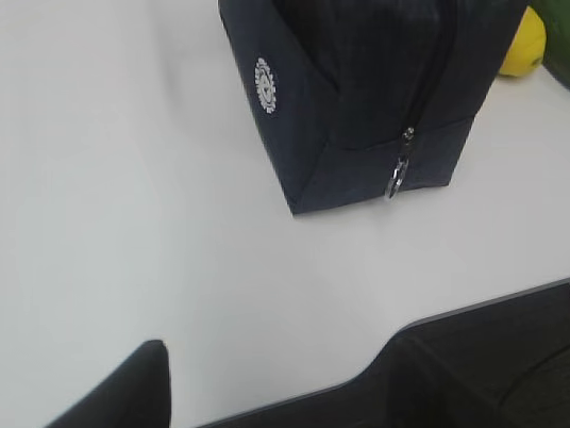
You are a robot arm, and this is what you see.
**what in-plane offset gets the end effector aligned with the bag at 355,95 in the wrist cam view
Report lengths in inches.**
1.5 in right, then 1.8 in up

**fingertips to the bag at 355,95, forward component along the gripper's pointing direction only? Report lengths in inches.**
around 6.2 in

